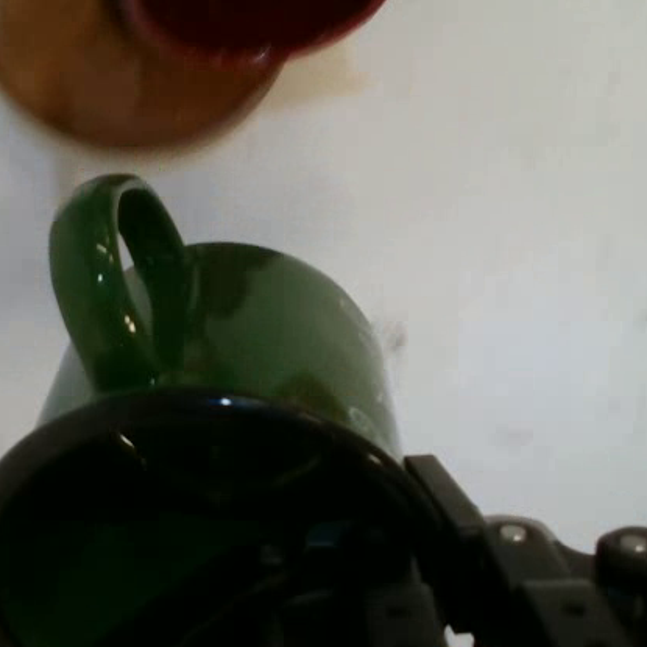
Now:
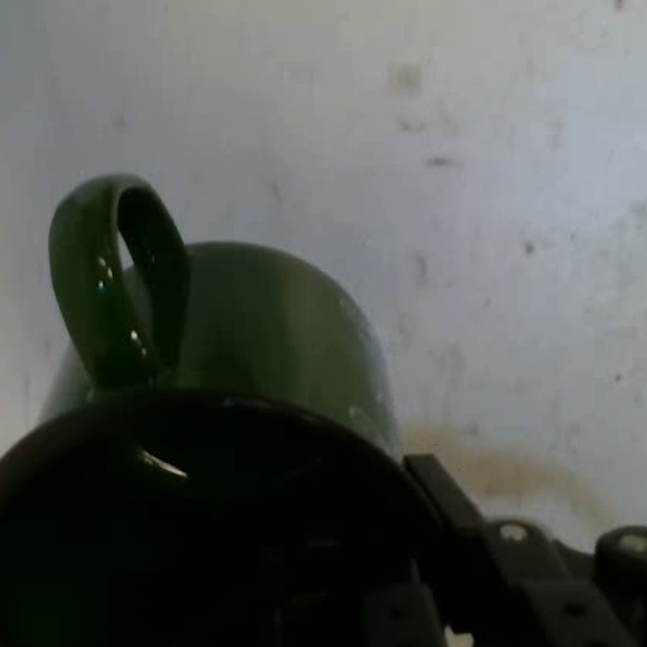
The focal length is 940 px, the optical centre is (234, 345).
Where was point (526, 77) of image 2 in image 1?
hidden
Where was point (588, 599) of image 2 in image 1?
on the gripper
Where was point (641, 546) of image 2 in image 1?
on the gripper
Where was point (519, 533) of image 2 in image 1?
on the gripper
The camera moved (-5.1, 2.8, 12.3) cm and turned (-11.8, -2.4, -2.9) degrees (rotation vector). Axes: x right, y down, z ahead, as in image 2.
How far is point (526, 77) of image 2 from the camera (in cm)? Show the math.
In image 1: hidden, so can't triangulate
Estimated depth ≈ 26.9 cm
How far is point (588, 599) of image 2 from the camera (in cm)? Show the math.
In image 1: it moves with the camera, so can't triangulate
Estimated depth ≈ 11.1 cm
